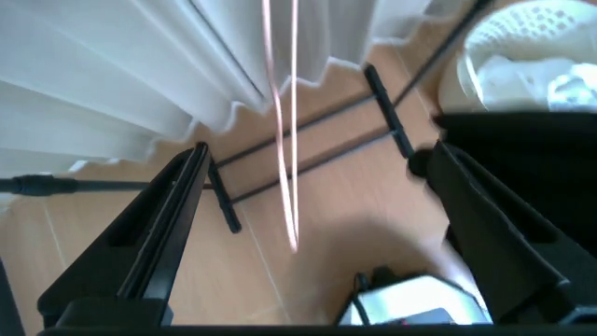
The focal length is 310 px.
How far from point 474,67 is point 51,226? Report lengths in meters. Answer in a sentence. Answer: As the crow flies, point 51,226 to point 474,67 is 1.89 metres.
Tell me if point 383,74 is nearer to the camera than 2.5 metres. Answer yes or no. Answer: yes
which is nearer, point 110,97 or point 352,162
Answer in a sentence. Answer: Of point 110,97 and point 352,162, the shallower in depth is point 110,97.
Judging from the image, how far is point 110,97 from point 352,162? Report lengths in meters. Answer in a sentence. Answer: The distance separating point 110,97 and point 352,162 is roughly 0.84 metres.
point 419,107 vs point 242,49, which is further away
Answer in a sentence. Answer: Comparing point 242,49 and point 419,107, the more distant object is point 419,107.
